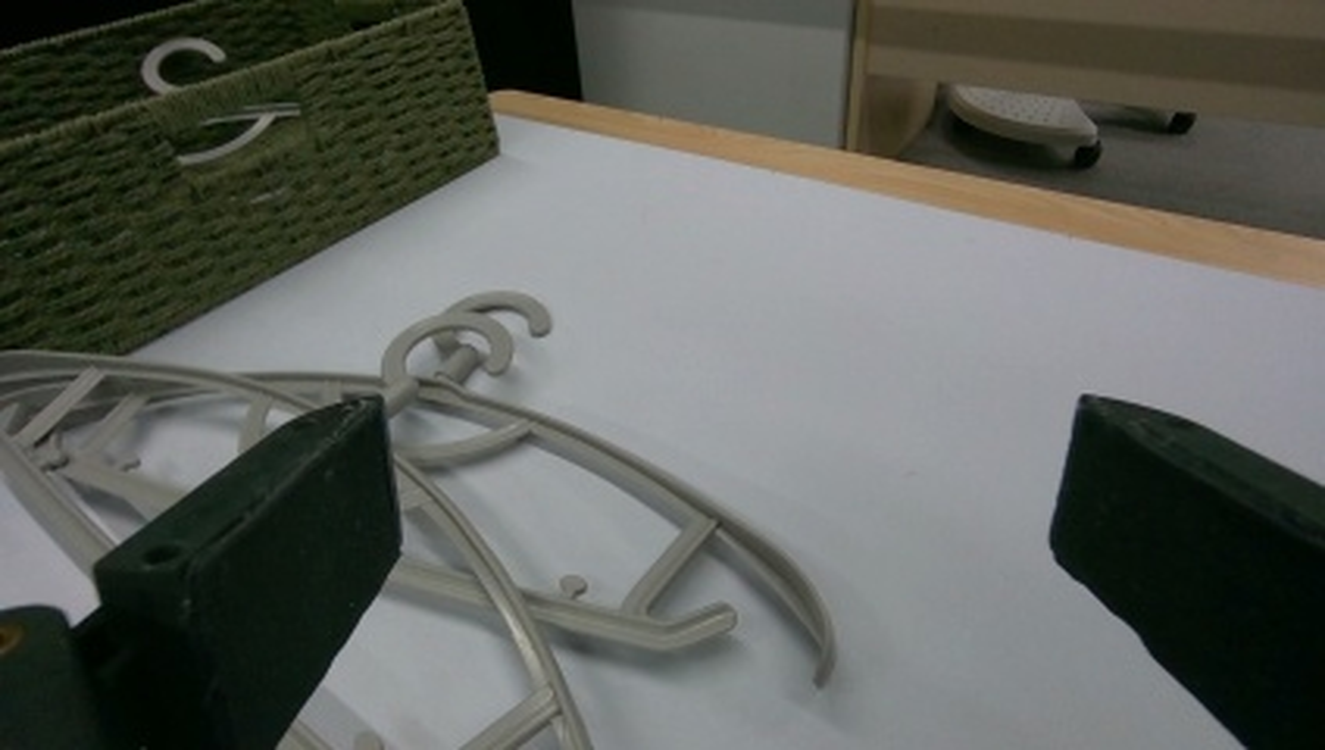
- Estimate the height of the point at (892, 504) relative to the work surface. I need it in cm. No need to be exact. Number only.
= 0
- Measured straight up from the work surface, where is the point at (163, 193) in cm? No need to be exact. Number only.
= 7
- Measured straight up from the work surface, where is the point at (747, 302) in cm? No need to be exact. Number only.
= 0
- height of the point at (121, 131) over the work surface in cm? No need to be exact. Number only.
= 11
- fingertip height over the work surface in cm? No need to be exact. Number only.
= 15
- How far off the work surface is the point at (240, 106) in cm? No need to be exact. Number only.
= 10
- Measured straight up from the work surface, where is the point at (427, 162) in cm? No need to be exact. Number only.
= 2
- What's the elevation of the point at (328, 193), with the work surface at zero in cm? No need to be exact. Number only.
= 3
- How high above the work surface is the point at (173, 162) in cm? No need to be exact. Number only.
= 9
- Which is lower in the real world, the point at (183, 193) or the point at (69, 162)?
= point at (183, 193)
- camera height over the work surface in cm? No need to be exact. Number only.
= 22
